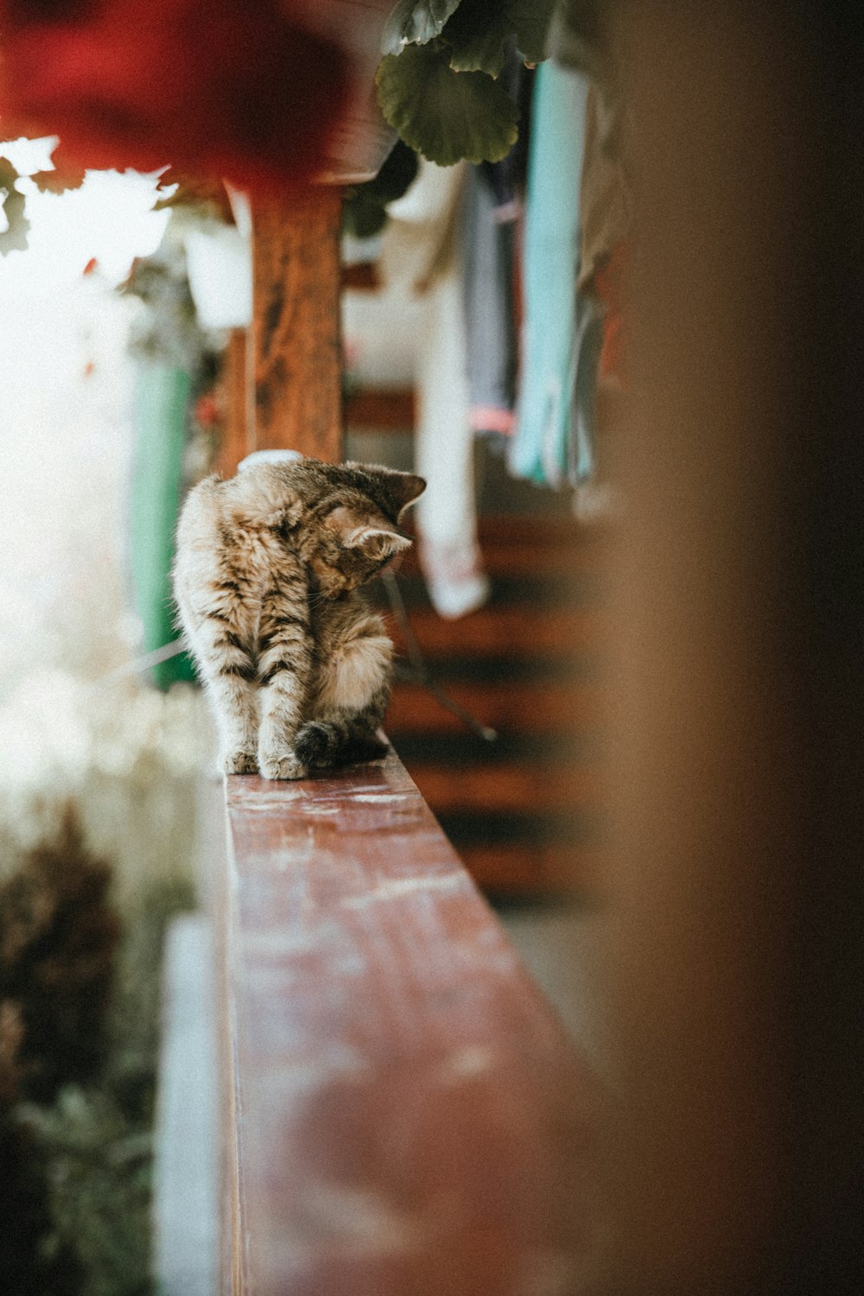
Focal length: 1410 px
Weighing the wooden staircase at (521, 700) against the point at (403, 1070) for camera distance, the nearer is the point at (403, 1070).
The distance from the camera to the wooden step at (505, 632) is 291 cm.
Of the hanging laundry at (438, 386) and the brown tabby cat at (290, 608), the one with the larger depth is the hanging laundry.
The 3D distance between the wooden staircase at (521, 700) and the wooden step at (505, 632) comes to 15 cm.
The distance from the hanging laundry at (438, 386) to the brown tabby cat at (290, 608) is 107 cm.
